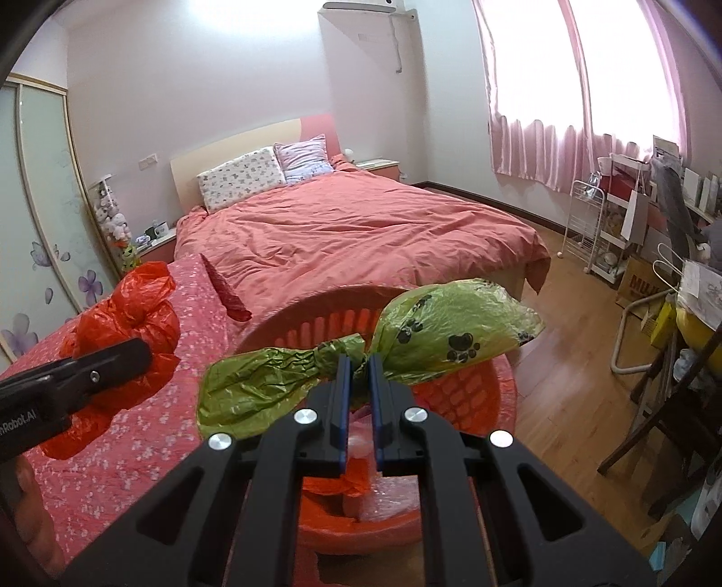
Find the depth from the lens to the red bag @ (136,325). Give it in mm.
Around 113 millimetres.
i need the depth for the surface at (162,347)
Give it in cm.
Maybe 12.0 centimetres.
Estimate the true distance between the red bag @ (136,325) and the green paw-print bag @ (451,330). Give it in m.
My estimate is 0.165 metres.
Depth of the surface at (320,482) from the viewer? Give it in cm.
Depth: 25.0 centimetres.
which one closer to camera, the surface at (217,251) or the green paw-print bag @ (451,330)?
The green paw-print bag @ (451,330), it seems.
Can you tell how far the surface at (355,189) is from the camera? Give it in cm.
About 161.6 centimetres from the camera.
